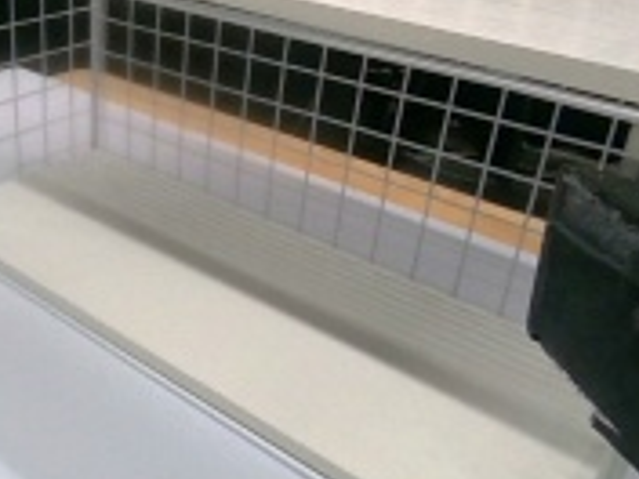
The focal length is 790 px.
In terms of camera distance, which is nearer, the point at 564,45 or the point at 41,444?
the point at 564,45

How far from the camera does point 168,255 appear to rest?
463 millimetres

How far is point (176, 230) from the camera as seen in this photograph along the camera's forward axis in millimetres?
493

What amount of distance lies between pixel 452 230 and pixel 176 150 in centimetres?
21.4

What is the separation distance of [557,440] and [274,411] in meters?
0.122

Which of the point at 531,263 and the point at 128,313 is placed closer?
the point at 128,313

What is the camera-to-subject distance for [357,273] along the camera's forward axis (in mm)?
478

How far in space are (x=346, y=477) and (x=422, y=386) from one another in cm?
7.2

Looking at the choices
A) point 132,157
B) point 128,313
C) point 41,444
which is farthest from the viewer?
point 132,157

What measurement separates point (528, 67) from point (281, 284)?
240mm

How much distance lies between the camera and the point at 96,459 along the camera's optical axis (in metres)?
0.340

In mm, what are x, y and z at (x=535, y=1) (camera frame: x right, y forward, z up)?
(80, 315, 90)

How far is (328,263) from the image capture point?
19.04 inches

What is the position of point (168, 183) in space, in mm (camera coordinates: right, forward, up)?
(-106, 549, 39)

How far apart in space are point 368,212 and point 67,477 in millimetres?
302

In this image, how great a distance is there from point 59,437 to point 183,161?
292mm

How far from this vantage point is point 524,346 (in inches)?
17.25

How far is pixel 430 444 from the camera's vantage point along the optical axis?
365mm

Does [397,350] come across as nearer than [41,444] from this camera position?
No

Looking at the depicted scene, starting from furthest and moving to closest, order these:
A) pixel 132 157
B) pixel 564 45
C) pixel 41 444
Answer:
pixel 132 157
pixel 41 444
pixel 564 45

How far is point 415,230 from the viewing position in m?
0.553

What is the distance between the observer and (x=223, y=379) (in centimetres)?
37.9

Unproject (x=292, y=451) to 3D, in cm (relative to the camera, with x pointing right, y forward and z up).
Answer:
(-1.4, 35.6, -9.1)
